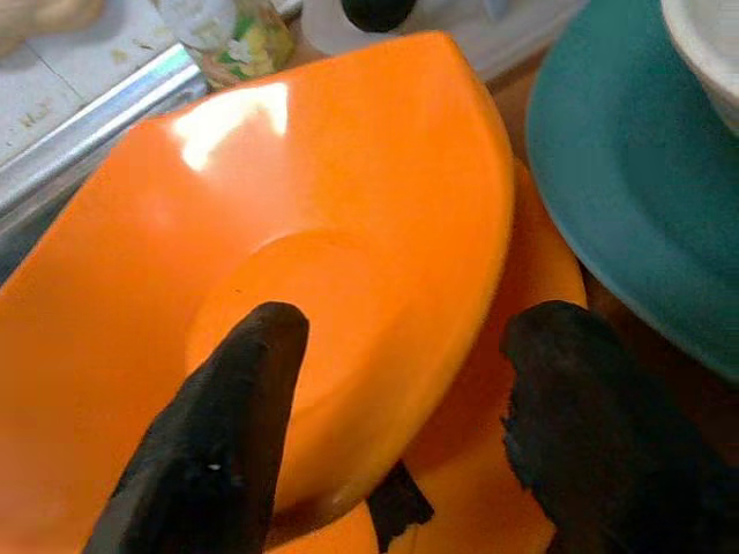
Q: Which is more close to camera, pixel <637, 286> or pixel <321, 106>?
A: In the depth comparison of pixel <637, 286> and pixel <321, 106>, the closer one is pixel <637, 286>.
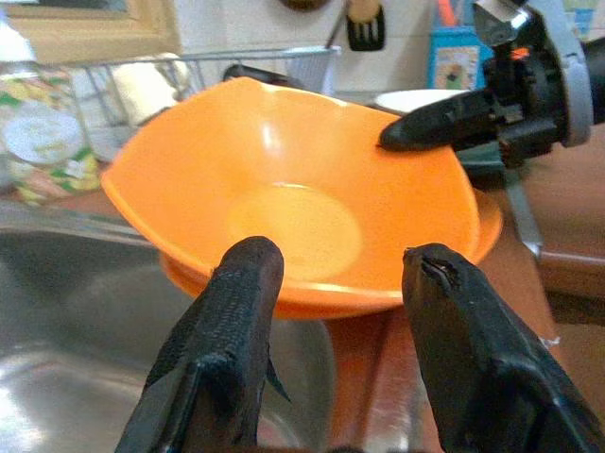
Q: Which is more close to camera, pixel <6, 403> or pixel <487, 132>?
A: In the depth comparison of pixel <6, 403> and pixel <487, 132>, the closer one is pixel <487, 132>.
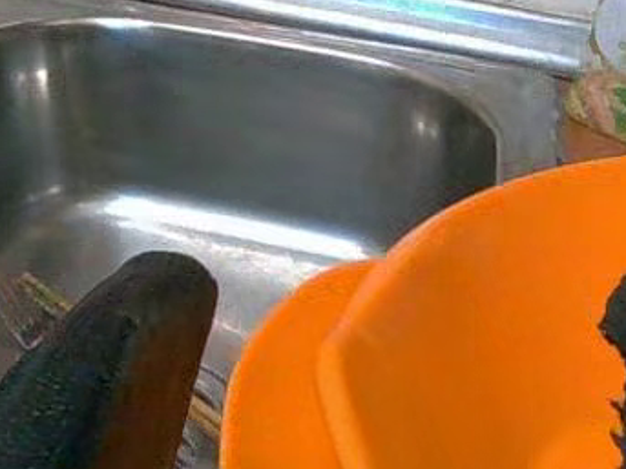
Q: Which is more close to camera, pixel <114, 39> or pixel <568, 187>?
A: In the depth comparison of pixel <114, 39> and pixel <568, 187>, the closer one is pixel <568, 187>.
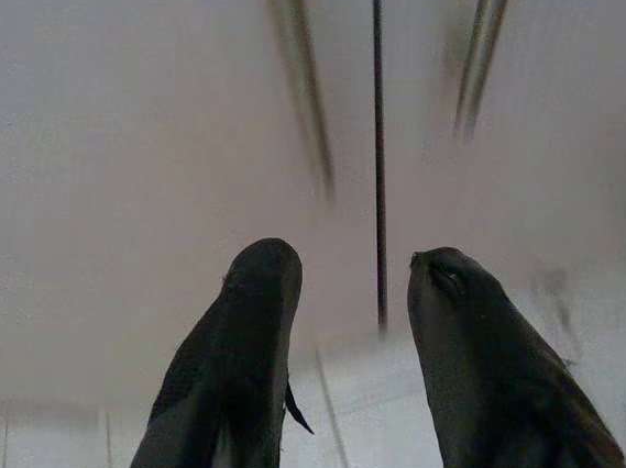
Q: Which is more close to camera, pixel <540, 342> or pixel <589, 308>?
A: In the depth comparison of pixel <540, 342> and pixel <589, 308>, the closer one is pixel <540, 342>.
